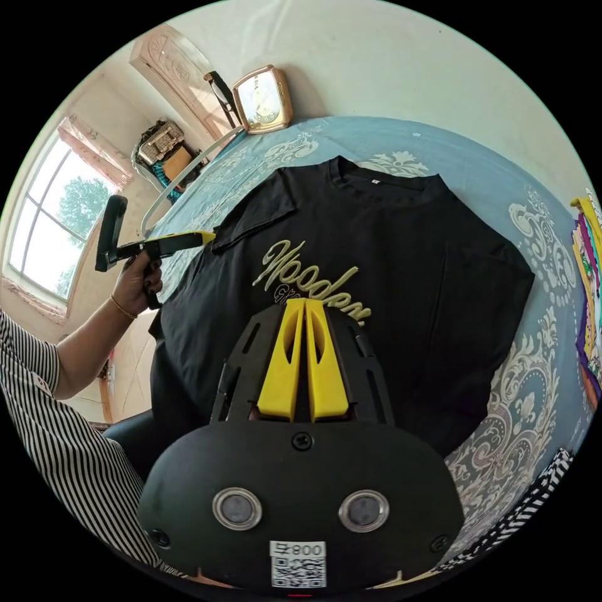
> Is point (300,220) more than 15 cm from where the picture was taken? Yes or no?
yes
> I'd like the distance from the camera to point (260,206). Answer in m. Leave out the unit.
0.358
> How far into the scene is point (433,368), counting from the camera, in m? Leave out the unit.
0.154
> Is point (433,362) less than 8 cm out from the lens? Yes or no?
no
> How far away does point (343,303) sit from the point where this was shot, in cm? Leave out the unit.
22.1
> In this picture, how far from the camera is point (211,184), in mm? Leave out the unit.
580
